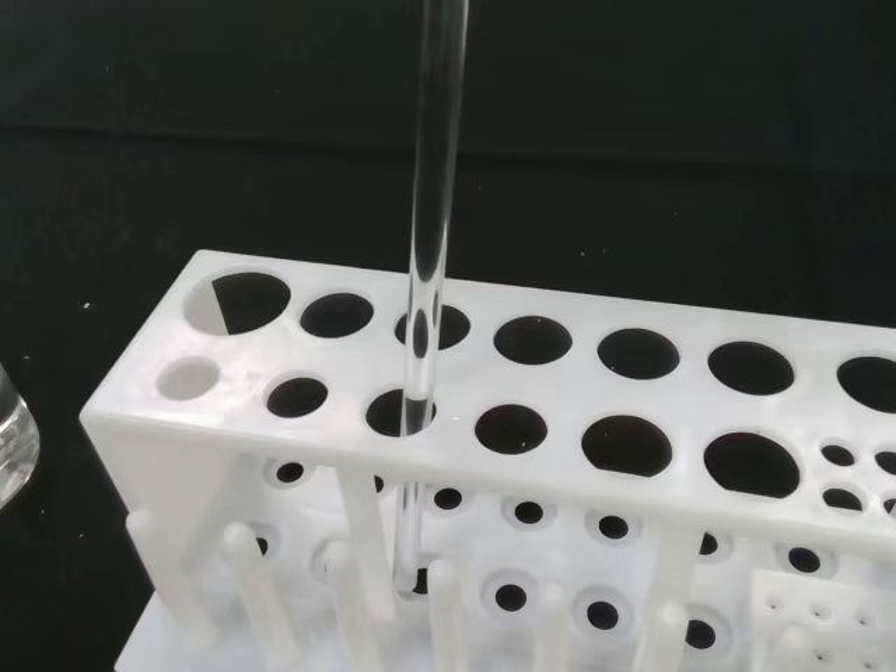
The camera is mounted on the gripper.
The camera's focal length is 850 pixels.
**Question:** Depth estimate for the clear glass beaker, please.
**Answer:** It's roughly 312 millimeters from the lens.

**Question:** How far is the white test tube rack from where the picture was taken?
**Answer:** Close to 196 millimeters.

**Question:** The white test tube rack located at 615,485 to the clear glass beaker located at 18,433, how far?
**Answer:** The distance is about 226 millimeters.

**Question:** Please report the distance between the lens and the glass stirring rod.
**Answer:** 153 millimeters from the camera.

